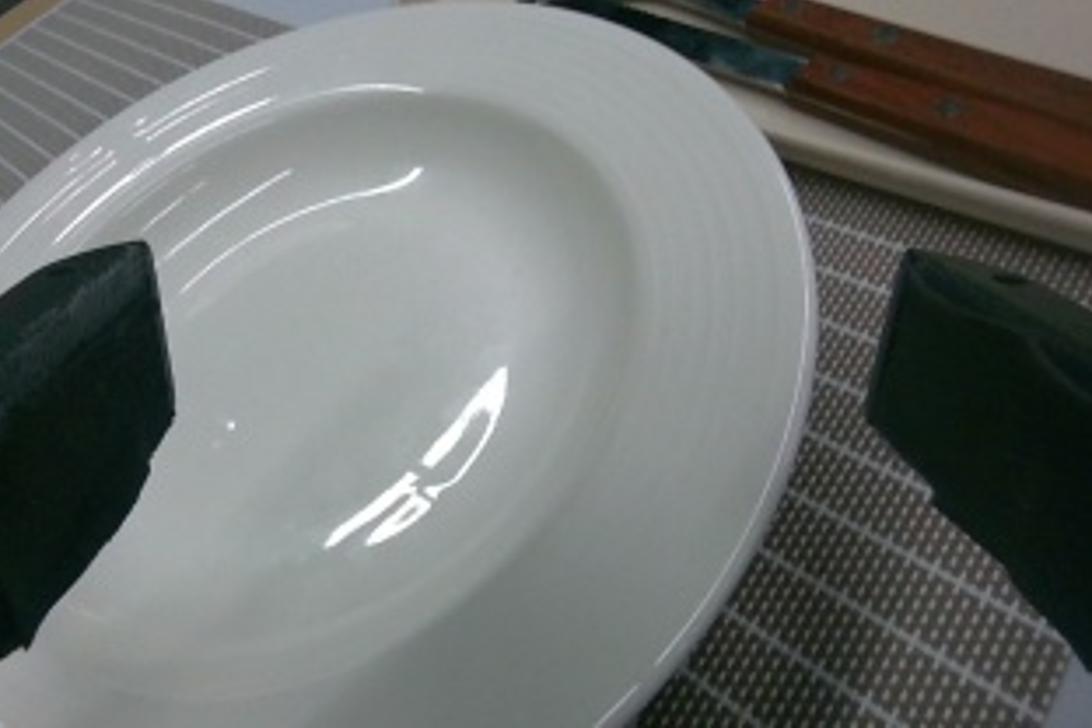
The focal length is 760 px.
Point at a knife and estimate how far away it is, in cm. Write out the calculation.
Location: (1023, 152)
Edges: (873, 136), (891, 76)
Span in pixels = √((891 − 873)² + (136 − 76)²) = 63 px
Real span ≈ 1.4 cm
Distance = focal length × real span ÷ span in pixels = 760 × 1.4 ÷ 63 = 16.9 cm
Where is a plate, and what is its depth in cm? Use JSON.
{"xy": [456, 201], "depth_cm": 19.8}
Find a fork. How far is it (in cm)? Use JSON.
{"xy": [789, 19], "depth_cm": 20.4}
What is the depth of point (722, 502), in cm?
11.0
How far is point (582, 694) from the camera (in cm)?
10.0
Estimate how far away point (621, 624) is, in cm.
10.4
